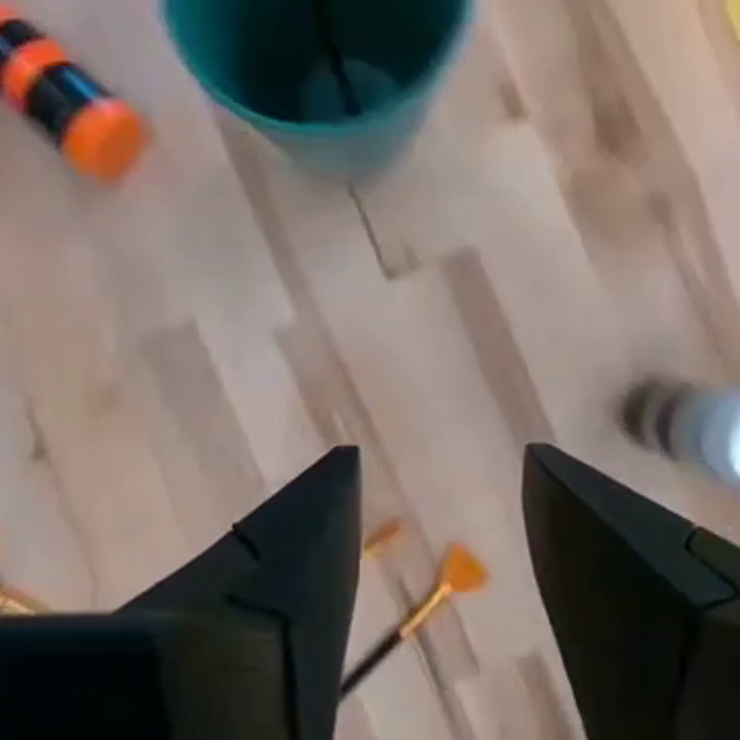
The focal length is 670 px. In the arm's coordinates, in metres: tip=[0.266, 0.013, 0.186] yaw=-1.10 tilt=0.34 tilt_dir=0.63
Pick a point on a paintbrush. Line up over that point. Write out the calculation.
Paintbrush: pixel (463, 576)
Spot straight below the gripper: (440, 396)
Gap right in the picture ≈ 0.011 m
Gap up in the picture ≈ -0.083 m
Picture right, in the arm's axes = (cos(yaw), sin(yaw)) = (cos(-1.10), sin(-1.10)) = (0.454, -0.891)
Picture up, in the arm's axes = (-sin(yaw), cos(yaw)) = (0.891, 0.454)
Move = gap right · picture right + gap up · picture up = 0.011 · (0.454, -0.891) + (-0.083) · (0.891, 0.454) = (-0.069, -0.047) m
New position = tip + move = (0.266, 0.013) + (-0.069, -0.047) = (0.197, -0.034) m
Length of the move = √((-0.069)² + (-0.047)²) = 0.083 m
Lined up before the move (within 0.02 m)? 0.083 ≥ 0.02, so no
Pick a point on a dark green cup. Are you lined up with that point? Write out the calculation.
Dark green cup: pixel (325, 68)
Spot straight below the gripper: (440, 396)
Gap right in the picture ≈ -0.052 m
Gap up in the picture ≈ 0.145 m
Picture right, in the arm's axes = (cos(yaw), sin(yaw)) = (cos(-1.10), sin(-1.10)) = (0.454, -0.891)
Picture up, in the arm's axes = (-sin(yaw), cos(yaw)) = (0.891, 0.454)
Move = gap right · picture right + gap up · picture up = -0.052 · (0.454, -0.891) + 0.145 · (0.891, 0.454) = (0.106, 0.112) m
New position = tip + move = (0.266, 0.013) + (0.106, 0.112) = (0.372, 0.125) m
Length of the move = √(0.106² + 0.112²) = 0.154 m
Lined up (within 0.02 m)? 0.154 ≥ 0.02, so no
